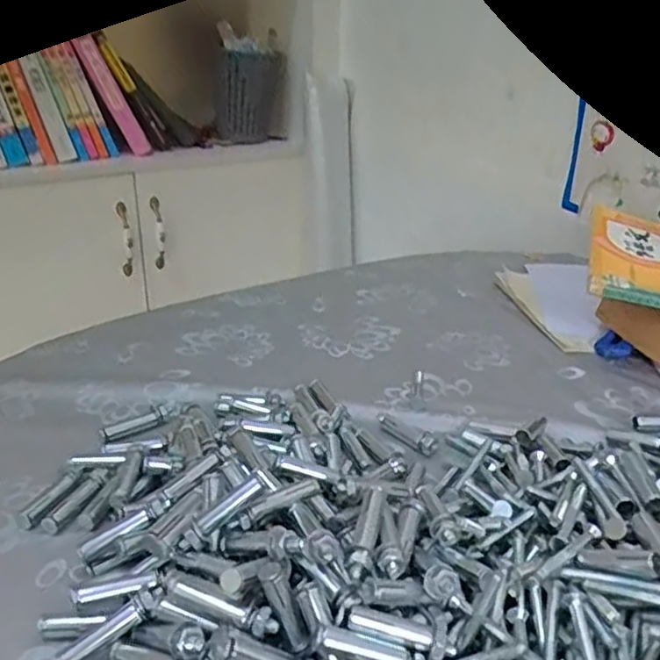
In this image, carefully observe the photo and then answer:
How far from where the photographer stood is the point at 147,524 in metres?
0.370

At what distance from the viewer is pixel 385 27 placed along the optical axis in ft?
4.248

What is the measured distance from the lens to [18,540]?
39.9cm

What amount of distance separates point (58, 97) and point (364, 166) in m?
0.617

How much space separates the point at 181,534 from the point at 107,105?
110.1 centimetres

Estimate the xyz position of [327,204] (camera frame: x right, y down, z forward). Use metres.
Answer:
(-0.005, -0.273, 1.441)

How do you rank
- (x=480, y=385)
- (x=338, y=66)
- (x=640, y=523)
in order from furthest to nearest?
1. (x=338, y=66)
2. (x=480, y=385)
3. (x=640, y=523)

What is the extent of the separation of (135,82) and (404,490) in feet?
3.656

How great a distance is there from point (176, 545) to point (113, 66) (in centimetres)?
111.7

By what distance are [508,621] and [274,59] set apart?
127.1 centimetres

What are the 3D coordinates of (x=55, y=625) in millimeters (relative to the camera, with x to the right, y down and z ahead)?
(-139, 149, 336)

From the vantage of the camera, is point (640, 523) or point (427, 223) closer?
point (640, 523)

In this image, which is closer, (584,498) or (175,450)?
(584,498)

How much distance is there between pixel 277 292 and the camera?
0.769m

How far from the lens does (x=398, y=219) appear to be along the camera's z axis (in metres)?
1.471

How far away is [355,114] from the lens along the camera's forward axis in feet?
4.517

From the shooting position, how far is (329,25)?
1314 millimetres

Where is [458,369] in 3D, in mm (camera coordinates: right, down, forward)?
(116, 36, 601)

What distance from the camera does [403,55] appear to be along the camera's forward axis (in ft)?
4.355

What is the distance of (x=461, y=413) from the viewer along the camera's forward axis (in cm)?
53.1

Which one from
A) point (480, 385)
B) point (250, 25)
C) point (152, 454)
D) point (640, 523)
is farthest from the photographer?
point (250, 25)

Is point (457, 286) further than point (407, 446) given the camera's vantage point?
Yes

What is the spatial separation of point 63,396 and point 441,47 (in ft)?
3.519
